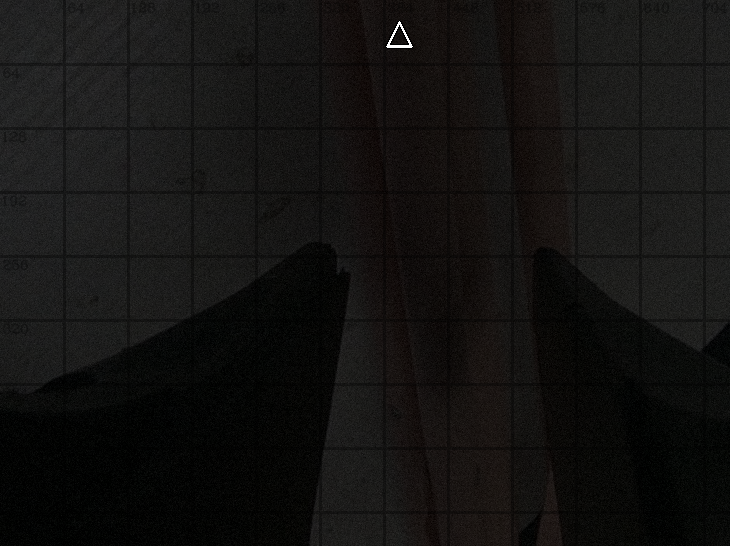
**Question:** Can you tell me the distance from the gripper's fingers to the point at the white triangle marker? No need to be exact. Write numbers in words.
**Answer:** Five centimetres.

